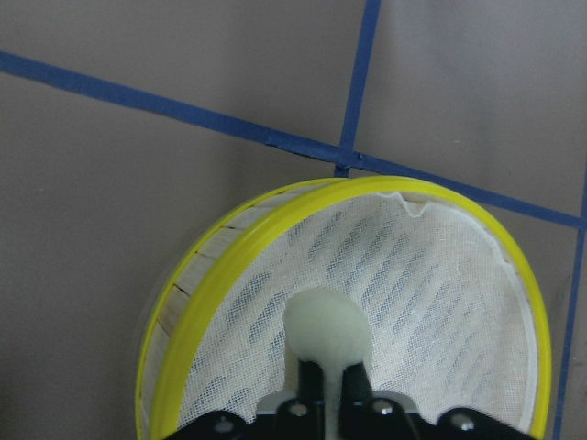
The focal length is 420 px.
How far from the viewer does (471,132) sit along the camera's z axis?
11.94 inches

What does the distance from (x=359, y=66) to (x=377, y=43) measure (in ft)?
0.069

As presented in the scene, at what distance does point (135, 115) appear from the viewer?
0.207 m

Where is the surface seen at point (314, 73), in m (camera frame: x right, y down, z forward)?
(0.010, -0.085, 0.249)

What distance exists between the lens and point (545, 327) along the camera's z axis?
24.5 centimetres

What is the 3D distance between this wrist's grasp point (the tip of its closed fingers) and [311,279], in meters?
0.064

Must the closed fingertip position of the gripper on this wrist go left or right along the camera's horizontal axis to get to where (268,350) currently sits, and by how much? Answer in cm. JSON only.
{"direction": "left", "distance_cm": 2.6}

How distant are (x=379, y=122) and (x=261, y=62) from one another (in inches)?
3.28

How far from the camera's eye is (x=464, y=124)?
30.0 cm

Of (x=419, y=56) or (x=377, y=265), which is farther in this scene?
(x=419, y=56)

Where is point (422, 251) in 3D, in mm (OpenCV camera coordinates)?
(71, 18, 240)

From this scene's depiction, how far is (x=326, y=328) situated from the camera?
15.3 cm

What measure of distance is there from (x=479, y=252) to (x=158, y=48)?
20.4 centimetres

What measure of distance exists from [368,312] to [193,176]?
0.393ft

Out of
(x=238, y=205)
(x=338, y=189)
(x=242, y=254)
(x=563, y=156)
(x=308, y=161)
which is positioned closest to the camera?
(x=242, y=254)

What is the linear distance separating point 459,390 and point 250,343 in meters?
0.137

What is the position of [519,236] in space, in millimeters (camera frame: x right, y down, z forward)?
(171, 13, 326)

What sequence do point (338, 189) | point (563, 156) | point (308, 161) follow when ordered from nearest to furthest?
point (338, 189)
point (308, 161)
point (563, 156)

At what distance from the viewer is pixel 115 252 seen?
20.4cm

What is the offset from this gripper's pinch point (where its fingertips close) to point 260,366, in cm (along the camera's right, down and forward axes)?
(-3.0, 1.3, 4.6)

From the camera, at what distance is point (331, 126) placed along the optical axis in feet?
0.834

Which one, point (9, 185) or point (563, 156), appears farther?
point (563, 156)

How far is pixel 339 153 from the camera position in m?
0.257

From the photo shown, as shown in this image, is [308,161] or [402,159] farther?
[402,159]

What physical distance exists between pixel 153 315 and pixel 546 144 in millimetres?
318

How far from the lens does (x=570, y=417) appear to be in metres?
0.356

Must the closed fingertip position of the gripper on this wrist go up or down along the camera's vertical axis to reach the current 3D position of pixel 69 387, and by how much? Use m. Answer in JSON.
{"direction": "down", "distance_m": 0.019}
